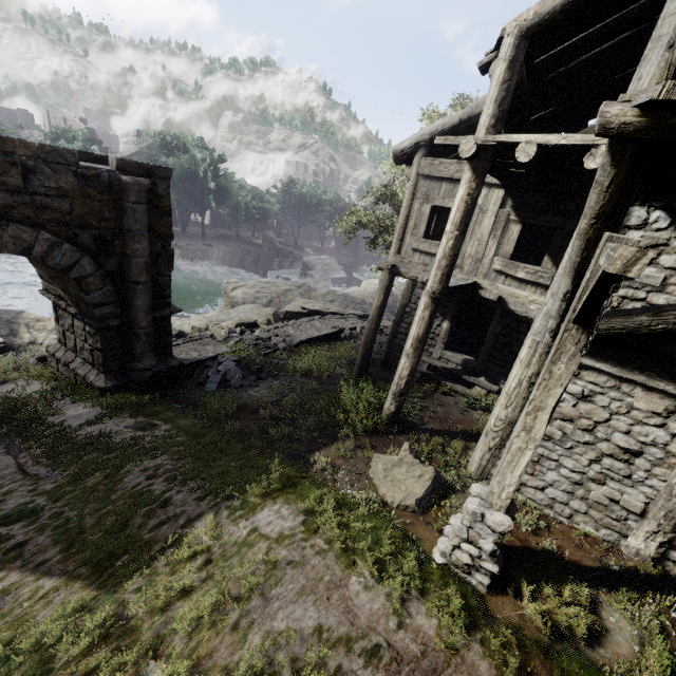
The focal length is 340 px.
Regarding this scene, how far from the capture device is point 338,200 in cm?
6819

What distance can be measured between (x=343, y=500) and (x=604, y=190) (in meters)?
5.69

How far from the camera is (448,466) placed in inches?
283

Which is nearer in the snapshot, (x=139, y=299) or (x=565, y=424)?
(x=565, y=424)

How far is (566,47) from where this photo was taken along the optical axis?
20.4 feet

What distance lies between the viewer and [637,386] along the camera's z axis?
204 inches

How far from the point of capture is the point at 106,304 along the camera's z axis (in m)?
8.23

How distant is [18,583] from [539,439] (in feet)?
21.0

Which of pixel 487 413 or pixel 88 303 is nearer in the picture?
pixel 88 303

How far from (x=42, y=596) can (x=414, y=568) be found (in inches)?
178

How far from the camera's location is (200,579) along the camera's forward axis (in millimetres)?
4250

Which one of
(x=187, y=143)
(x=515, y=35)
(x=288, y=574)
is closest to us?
(x=288, y=574)

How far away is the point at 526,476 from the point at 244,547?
5.14 metres

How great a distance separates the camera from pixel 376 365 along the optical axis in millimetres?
13641

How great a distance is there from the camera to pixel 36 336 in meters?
14.5

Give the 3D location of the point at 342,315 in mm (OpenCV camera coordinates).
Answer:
(315, -1503, 22375)

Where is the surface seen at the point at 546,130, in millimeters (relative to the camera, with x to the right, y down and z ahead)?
(5613, -5584, 9094)

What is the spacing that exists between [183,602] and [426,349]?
1029 cm

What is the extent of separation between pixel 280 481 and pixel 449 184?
27.0 ft

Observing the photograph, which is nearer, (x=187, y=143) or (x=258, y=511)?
(x=258, y=511)

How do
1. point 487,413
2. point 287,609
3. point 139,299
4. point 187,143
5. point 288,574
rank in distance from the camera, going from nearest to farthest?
point 287,609 < point 288,574 < point 139,299 < point 487,413 < point 187,143

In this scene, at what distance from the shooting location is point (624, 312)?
4715 mm

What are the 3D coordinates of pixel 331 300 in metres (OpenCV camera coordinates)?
(-0.49, -2.70, 24.30)
